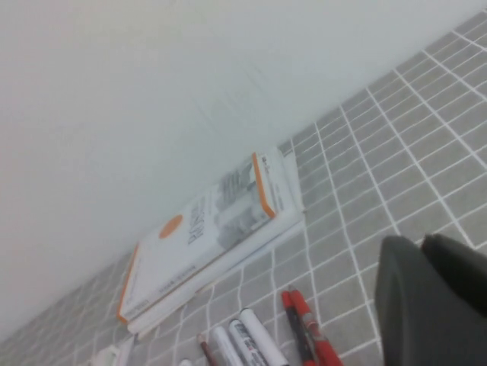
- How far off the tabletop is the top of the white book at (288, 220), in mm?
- Its top is 19 millimetres up.
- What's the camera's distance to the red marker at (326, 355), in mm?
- Somewhere near 365 millimetres.
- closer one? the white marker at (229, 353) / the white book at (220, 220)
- Pretty sure it's the white marker.
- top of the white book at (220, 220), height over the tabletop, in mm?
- It reaches 39 millimetres.
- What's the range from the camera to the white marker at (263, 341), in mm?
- The white marker at (263, 341) sits about 426 millimetres away.
